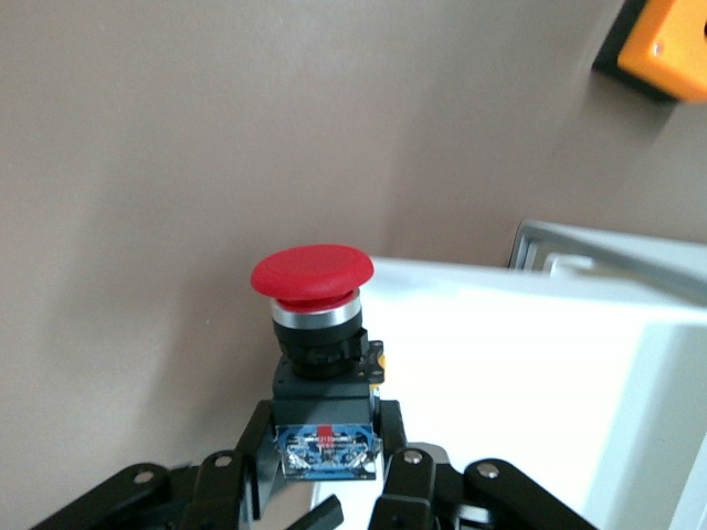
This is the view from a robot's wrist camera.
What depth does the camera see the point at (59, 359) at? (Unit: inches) roughly 15.0 in
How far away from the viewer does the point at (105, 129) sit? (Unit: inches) roughly 13.1 in
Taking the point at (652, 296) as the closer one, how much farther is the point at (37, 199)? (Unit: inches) roughly 3.1 in
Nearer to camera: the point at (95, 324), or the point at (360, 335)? the point at (360, 335)
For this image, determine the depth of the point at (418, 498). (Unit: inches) roughly 3.7 in
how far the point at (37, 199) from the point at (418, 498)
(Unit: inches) roughly 15.0 in
